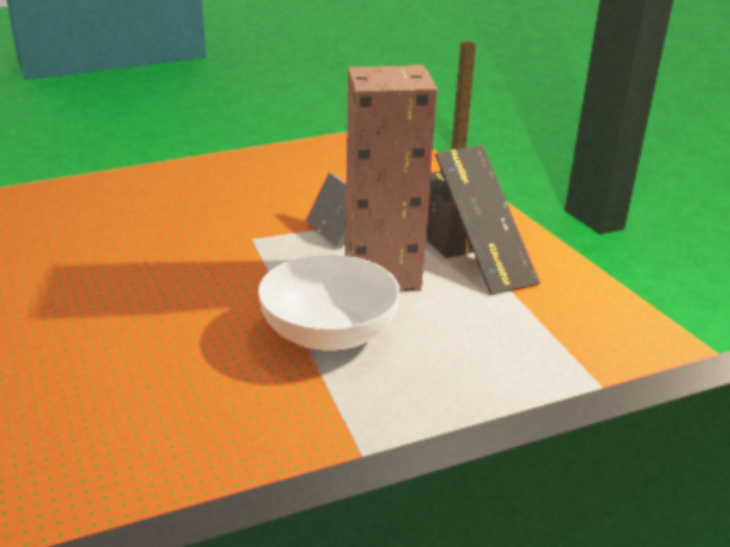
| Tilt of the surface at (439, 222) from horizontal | 90° |
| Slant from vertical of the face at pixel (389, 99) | 1° |
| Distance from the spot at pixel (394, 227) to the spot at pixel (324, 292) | 10.5 cm |
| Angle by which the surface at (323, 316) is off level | 0° |
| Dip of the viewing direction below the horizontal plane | 31° |
